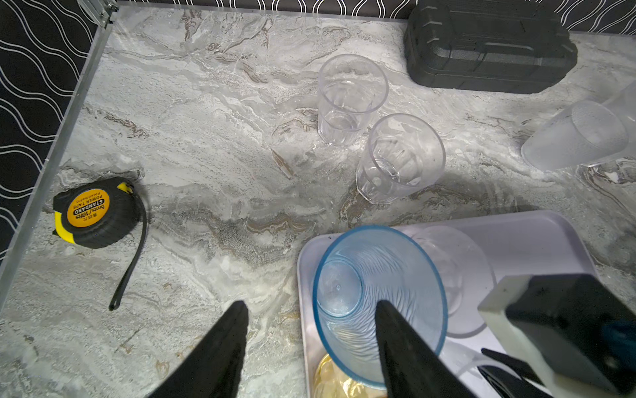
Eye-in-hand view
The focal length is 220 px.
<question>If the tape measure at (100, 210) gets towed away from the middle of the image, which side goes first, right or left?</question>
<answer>left</answer>
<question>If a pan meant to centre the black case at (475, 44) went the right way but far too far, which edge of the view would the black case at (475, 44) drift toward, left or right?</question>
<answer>left</answer>
